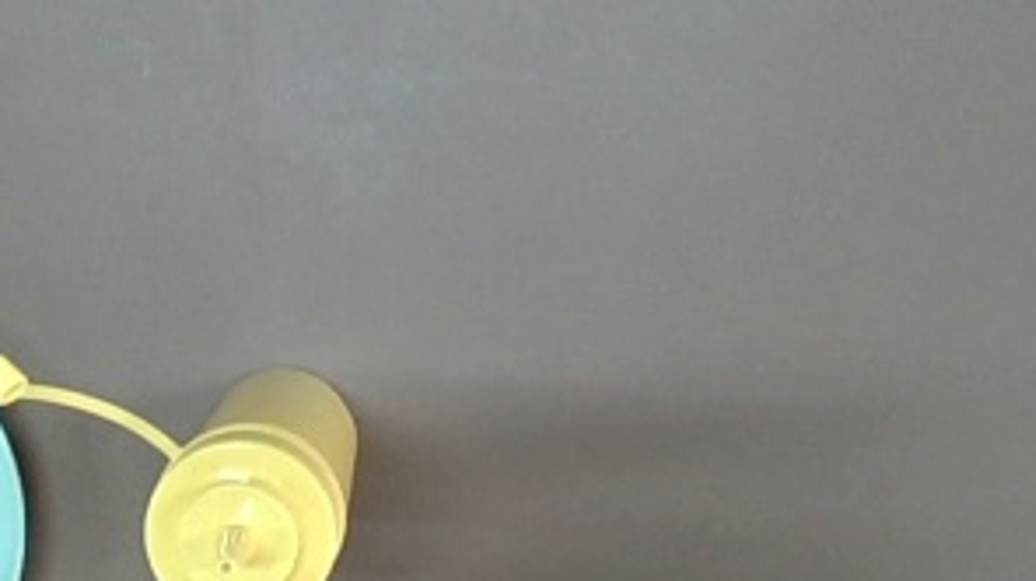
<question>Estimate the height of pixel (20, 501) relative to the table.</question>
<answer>21 millimeters</answer>
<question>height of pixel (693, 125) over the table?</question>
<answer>0 millimeters</answer>
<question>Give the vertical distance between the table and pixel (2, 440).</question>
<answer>22 millimeters</answer>
